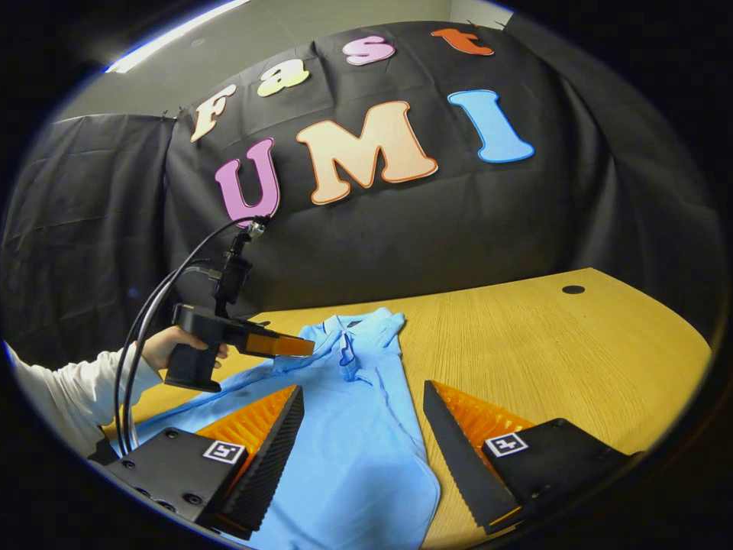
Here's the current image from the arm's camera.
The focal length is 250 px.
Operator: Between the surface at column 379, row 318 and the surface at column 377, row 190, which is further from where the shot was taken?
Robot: the surface at column 377, row 190
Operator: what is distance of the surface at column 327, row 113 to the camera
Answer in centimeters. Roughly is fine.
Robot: 59 cm
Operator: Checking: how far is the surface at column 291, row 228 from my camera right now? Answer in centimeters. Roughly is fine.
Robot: 70 cm
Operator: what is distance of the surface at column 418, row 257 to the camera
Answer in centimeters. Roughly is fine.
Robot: 64 cm
